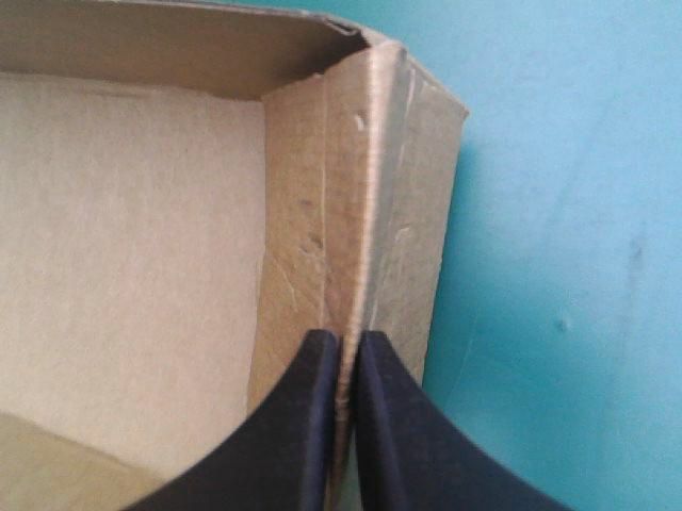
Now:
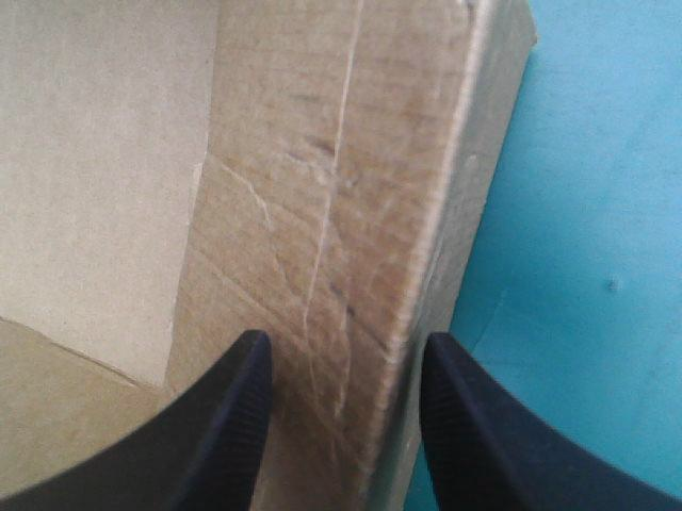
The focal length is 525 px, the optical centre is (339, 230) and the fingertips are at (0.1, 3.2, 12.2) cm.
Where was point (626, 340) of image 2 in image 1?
[580, 375]
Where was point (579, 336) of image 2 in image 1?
[538, 376]
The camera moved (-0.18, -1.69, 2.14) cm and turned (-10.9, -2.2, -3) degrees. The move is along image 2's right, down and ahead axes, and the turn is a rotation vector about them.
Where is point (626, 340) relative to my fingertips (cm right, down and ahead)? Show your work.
In image 1: (580, 375)
Lens distortion: small
Without the rotation = (580, 375) rotated by (10.9, 2.2, 3) degrees = (590, 286)
Parallax in y = 286 - 340 = -54 px
Pixels from centre = 286 - 230 = 56 px
Depth = (focal length * move down - pixels from centre * move ahead) / parallax = (525 * (-1.69) - 56 * 2.14) / (-54) = (-887.25 - 119.84) / (-54) = -1007.09 / (-54) = 18.6 cm
Right of the camera = (x - centre x) * depth / focal length = (626 - 339) * 18.6 / 525 = 10.2 cm
Down from the camera = (y - centre y) * depth / focal length = (340 - 230) * 18.6 / 525 = 3.9 cm
Offset = (right, down, depth) - fingertips = (10.2, 3.9, 18.6) - (0.1, 3.2, 12.2) = (10.1, 0.7, 6.4) cm
Between the fingers? no
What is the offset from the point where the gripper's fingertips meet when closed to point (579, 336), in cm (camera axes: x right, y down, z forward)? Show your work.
In image 1: (538, 376)
Lens distortion: small
Without the rotation = (538, 376) rotated by (10.9, 2.2, 3) degrees = (549, 284)
Parallax in y = 284 - 336 = -52 px
Pixels from centre = 284 - 230 = 54 px
Depth = (focal length * move down - pixels from centre * move ahead) / parallax = (525 * (-1.69) - 54 * 2.14) / (-52) = (-887.25 - 115.56) / (-52) = -1002.81 / (-52) = 19.3 cm
Right of the camera = (x - centre x) * depth / focal length = (579 - 339) * 19.3 / 525 = 8.8 cm
Down from the camera = (y - centre y) * depth / focal length = (336 - 230) * 19.3 / 525 = 3.9 cm
Offset = (right, down, depth) - fingertips = (8.8, 3.9, 19.3) - (0.1, 3.2, 12.2) = (8.7, 0.7, 7.1) cm
Between the fingers? no
